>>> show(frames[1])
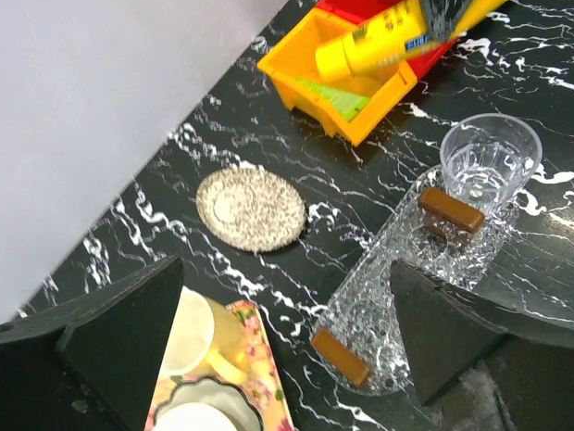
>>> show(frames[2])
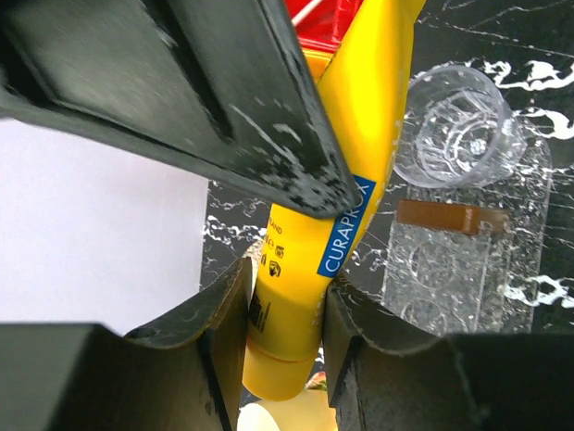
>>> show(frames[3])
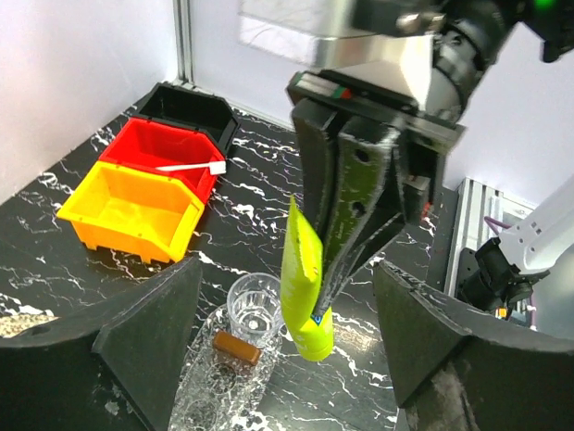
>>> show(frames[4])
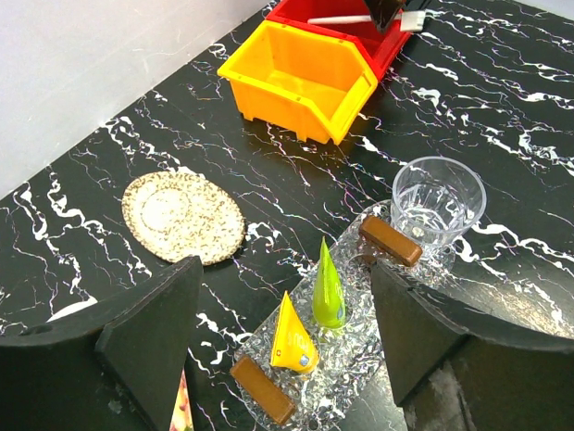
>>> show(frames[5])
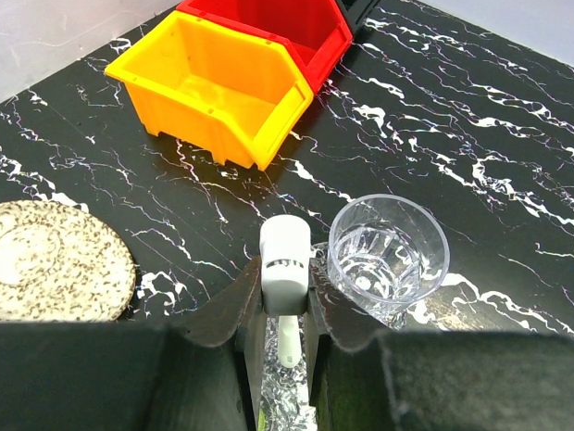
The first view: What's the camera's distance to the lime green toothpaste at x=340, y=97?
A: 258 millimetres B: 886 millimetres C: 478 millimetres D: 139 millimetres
C
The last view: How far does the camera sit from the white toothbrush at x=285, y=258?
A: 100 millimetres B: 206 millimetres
A
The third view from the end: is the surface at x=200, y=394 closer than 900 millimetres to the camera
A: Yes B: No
A
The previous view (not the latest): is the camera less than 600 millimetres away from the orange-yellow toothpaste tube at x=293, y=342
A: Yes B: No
A
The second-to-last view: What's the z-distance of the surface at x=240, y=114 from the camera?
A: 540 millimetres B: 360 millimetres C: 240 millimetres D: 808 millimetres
A
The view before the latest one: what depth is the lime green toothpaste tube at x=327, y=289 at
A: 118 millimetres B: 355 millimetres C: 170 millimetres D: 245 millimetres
D
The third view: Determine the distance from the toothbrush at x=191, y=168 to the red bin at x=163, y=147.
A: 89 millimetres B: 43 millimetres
A
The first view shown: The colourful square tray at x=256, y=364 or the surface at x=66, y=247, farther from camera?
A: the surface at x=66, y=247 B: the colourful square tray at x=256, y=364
A
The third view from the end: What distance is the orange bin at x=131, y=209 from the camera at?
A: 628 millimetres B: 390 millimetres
A
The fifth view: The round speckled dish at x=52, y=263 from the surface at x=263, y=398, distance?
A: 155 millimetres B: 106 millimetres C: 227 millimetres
C
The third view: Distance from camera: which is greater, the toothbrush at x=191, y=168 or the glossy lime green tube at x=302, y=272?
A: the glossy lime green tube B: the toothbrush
B
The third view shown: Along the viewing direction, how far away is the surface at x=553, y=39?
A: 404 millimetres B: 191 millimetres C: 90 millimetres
B
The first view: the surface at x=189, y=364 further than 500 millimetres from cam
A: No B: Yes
A
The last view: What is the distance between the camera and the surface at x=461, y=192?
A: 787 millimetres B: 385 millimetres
B
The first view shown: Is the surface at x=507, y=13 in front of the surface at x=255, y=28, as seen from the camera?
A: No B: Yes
B
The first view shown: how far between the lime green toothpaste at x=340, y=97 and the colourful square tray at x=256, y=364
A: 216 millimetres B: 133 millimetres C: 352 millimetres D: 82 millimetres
C
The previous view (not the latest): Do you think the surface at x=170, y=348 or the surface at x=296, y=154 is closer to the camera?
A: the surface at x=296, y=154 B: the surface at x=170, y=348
B
